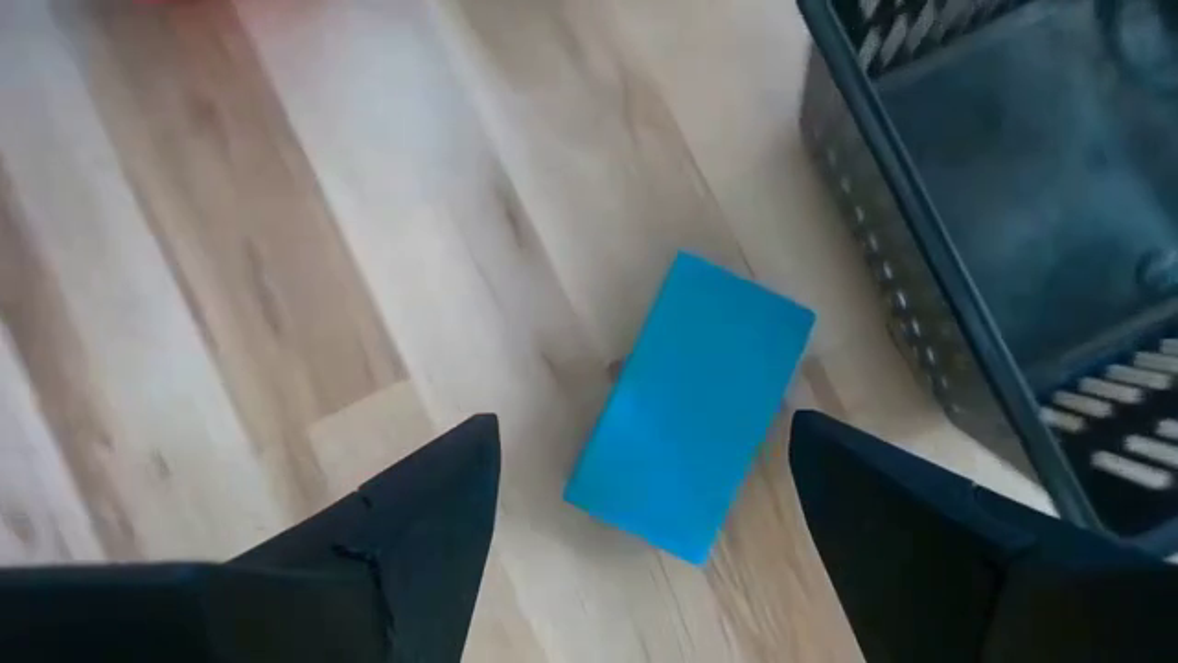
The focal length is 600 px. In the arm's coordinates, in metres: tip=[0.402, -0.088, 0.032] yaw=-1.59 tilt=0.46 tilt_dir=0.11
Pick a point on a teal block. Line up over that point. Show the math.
Teal block: pixel (691, 406)
Spot straight below the gripper: (654, 426)
Gap right in the image ≈ 0.008 m
Gap up in the image ≈ 0.005 m
Image right, in the arm's axes = (cos(yaw), sin(yaw)) = (cos(-1.59), sin(-1.59)) = (-0.019, -1.000)
Image up, in the arm's axes = (-sin(yaw), cos(yaw)) = (1.000, -0.019)
Move = gap right × image right + gap up × image up = 0.008 × (-0.019, -1.000) + 0.005 × (1.000, -0.019) = (0.005, -0.008) m
New position = tip + move = (0.402, -0.088) + (0.005, -0.008) = (0.407, -0.096) m
Distance to move = √(0.005² + (-0.008)²) = 0.009 m
Lined up before the move (within 0.02 m)? 0.009 < 0.02, so yes
